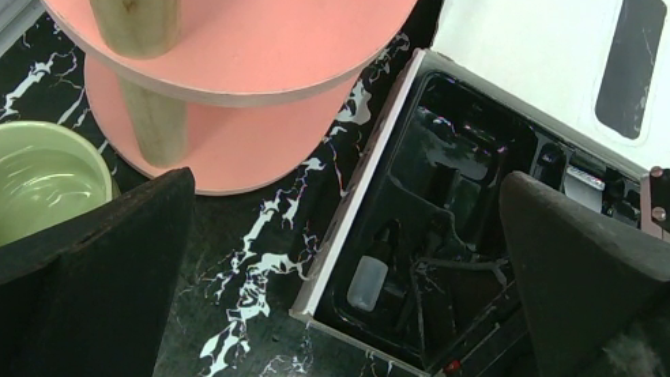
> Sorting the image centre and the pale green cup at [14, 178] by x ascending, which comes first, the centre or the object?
the object
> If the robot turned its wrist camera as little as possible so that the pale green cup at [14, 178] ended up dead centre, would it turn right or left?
left
